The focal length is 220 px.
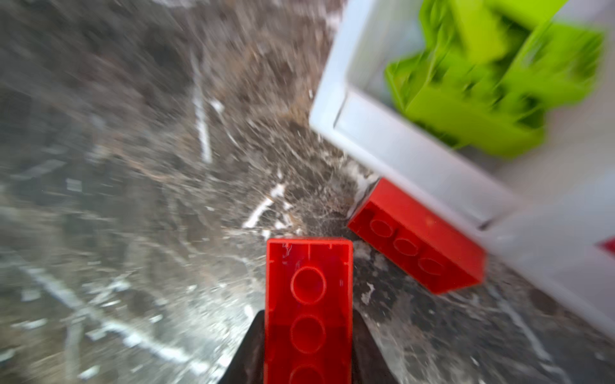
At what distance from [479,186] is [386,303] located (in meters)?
0.082

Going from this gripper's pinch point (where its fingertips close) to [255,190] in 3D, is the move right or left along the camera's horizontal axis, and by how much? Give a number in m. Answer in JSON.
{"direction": "left", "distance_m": 0.034}

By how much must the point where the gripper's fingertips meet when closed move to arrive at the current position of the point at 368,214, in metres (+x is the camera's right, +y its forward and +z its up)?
(0.037, 0.027, 0.042)

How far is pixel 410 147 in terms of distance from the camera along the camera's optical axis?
10.7cm

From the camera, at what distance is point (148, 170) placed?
0.163 m

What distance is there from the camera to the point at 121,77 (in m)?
0.176

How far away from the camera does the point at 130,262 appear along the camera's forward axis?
154mm

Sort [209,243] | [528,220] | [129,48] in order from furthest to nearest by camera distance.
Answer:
1. [129,48]
2. [209,243]
3. [528,220]

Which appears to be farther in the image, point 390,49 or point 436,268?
point 390,49

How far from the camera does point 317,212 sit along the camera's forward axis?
0.148 metres

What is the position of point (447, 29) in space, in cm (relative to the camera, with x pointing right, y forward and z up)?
(8.6, 13.0, 9.5)

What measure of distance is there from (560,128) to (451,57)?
0.060m

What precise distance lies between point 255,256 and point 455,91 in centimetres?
14.6

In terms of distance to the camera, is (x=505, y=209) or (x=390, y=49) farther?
(x=390, y=49)

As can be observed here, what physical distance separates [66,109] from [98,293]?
14.2 centimetres

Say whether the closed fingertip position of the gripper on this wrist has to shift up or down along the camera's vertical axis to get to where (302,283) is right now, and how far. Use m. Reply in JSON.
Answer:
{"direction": "up", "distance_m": 0.021}

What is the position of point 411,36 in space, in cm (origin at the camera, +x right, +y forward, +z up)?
(7.7, 15.6, 11.0)

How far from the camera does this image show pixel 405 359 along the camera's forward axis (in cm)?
13.2

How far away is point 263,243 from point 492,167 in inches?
6.20

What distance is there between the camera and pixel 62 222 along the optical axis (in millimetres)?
163

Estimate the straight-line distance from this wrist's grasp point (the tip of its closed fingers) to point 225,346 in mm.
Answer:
81

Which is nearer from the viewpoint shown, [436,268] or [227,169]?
[436,268]

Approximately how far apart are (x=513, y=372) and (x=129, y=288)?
0.251m

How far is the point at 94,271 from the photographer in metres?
0.156

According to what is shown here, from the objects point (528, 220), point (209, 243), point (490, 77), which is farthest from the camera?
point (209, 243)

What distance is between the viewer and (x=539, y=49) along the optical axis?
108mm

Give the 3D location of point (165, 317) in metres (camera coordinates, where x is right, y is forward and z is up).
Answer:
(-0.095, 0.147, -0.076)
